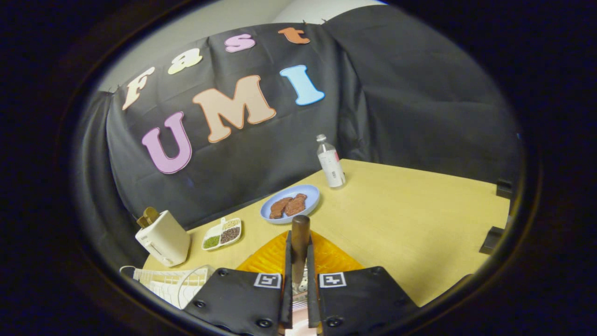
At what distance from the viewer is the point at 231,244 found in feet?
1.232

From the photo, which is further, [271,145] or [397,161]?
[397,161]

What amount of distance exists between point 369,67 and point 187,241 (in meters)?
1.439

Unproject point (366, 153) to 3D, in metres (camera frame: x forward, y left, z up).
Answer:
(0.909, -0.413, 0.150)

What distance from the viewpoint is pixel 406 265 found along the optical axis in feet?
0.508

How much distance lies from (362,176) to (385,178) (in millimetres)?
101

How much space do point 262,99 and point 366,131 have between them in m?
0.678

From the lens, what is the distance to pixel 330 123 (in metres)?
0.826

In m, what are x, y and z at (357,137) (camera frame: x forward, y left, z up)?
(0.900, -0.353, 0.268)

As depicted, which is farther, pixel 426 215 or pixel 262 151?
pixel 262 151

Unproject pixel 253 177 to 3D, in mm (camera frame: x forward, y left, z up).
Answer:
(769, 255, -20)

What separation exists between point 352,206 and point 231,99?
2.593 feet

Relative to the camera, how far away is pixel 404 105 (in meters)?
0.661

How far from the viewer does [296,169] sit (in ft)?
2.704

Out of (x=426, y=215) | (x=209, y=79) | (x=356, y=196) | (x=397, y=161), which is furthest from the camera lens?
(x=397, y=161)

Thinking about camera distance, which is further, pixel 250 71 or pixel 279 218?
pixel 250 71

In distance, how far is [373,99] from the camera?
83.3cm

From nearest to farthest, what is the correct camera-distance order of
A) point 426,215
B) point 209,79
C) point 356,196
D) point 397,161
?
1. point 426,215
2. point 356,196
3. point 209,79
4. point 397,161

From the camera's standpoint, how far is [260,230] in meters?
0.414

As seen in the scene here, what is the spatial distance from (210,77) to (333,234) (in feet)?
3.314

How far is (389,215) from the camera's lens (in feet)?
0.956

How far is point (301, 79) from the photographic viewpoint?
742 millimetres

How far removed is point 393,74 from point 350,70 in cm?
33.4
